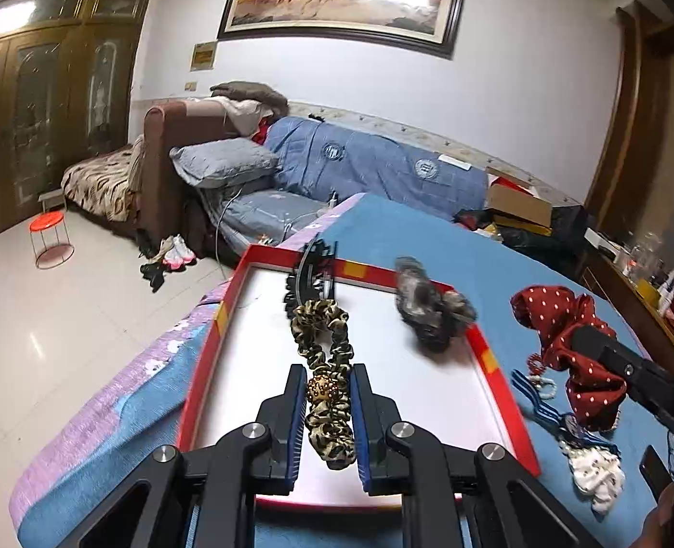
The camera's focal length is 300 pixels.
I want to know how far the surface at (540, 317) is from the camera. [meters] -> About 0.13m.
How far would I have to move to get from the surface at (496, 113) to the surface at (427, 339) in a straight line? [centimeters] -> Roughly 190cm.
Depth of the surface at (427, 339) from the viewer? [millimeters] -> The depth is 271mm.
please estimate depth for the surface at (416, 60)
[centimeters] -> Roughly 153cm.
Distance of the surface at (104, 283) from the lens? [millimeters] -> I'd estimate 1318mm.
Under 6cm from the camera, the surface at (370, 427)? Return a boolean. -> False
